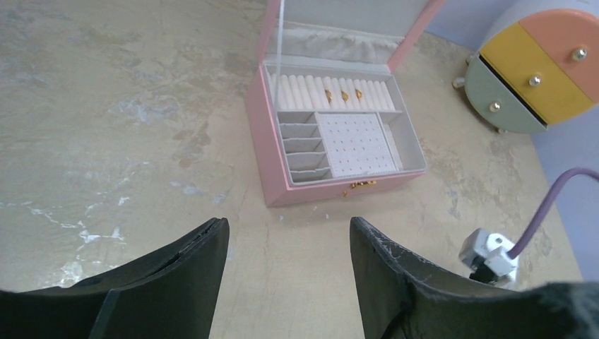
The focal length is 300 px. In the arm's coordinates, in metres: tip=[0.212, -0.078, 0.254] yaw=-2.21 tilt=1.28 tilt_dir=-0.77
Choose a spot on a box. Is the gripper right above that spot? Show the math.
Box: pixel (337, 148)
Spot straight below the gripper: (212, 272)
Error right in the image ≈ 0.131 m
Error up in the image ≈ 0.154 m
Image right, in the arm's axes = (cos(yaw), sin(yaw)) = (cos(-2.21), sin(-2.21)) = (-0.597, -0.803)
Image up, in the arm's axes = (-sin(yaw), cos(yaw)) = (0.803, -0.597)
Move = error right * image right + error up * image up = 0.131 * (-0.597, -0.803) + 0.154 * (0.803, -0.597) = (0.045, -0.197) m
Goal = tip + move = (0.212, -0.078) + (0.045, -0.197) = (0.257, -0.275) m
Length of the move = sqrt(0.045^2 + (-0.197)^2) = 0.202 m
Lined up (within 0.02 m)? 0.202 >= 0.02, so no
